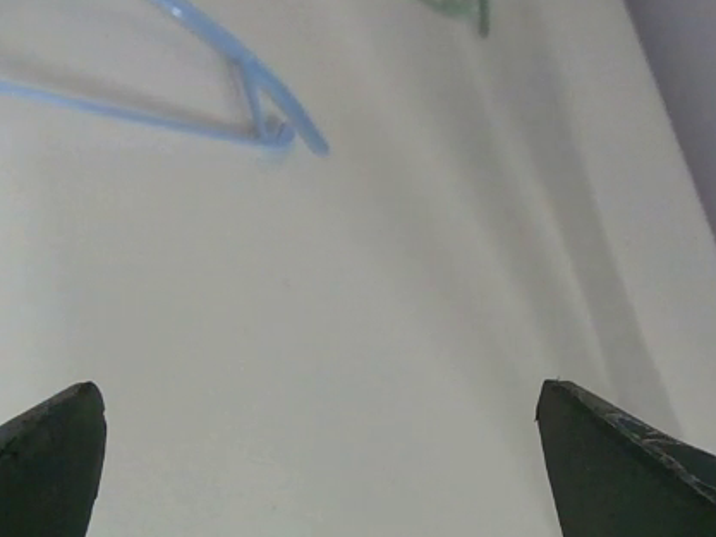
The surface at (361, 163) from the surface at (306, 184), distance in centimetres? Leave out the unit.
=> 5.3
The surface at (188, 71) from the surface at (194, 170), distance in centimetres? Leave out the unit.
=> 6.7
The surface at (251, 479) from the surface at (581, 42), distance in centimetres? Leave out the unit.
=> 59.9
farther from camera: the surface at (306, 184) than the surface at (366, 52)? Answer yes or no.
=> no
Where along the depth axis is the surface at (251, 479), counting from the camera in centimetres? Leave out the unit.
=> 37.5
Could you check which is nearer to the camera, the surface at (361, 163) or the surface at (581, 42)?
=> surface at (361, 163)
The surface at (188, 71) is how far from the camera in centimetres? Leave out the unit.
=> 44.5
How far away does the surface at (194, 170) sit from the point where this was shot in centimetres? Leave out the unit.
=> 42.2
